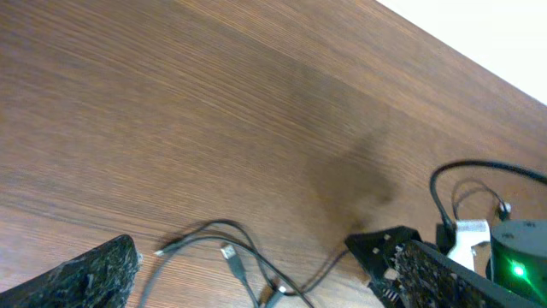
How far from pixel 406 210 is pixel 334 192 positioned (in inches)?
5.00

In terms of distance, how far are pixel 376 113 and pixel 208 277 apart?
31.5 centimetres

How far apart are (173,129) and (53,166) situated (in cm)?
12.1

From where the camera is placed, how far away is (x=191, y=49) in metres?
0.326

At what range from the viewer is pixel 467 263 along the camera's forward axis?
0.957 ft

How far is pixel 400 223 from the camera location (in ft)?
1.341

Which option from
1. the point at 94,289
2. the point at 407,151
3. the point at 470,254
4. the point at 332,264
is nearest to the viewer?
the point at 94,289

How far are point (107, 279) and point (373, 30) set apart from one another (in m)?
0.448

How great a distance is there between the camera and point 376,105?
40.7 cm

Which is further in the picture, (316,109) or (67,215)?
(316,109)

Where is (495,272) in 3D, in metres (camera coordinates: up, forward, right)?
(-0.087, 0.202, 0.163)

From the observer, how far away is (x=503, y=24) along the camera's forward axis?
39.8 cm

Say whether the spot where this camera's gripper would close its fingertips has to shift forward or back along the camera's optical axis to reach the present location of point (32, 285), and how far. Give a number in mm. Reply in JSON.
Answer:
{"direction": "back", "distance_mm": 34}

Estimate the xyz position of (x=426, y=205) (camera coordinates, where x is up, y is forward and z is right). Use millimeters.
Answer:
(-79, 426, 235)

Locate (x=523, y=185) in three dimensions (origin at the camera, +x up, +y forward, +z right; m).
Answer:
(-0.056, 0.505, 0.458)

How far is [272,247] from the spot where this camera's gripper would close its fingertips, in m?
0.260

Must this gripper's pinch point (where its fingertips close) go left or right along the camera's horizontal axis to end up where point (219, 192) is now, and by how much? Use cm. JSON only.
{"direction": "left", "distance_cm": 6.3}

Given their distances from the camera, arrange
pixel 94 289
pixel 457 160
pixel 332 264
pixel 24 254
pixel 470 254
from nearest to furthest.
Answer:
1. pixel 94 289
2. pixel 24 254
3. pixel 470 254
4. pixel 332 264
5. pixel 457 160

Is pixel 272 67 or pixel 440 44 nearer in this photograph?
pixel 272 67

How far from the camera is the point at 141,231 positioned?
29.7cm

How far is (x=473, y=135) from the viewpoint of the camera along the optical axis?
1.543 feet

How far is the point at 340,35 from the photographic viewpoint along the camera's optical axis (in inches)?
15.54

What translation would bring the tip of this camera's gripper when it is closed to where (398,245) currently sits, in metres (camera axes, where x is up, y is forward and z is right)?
(-0.058, 0.185, 0.127)

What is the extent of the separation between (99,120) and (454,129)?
510 millimetres

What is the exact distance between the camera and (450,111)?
45.6cm

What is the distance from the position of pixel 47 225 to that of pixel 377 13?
497 millimetres

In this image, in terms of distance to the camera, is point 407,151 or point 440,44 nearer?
point 407,151
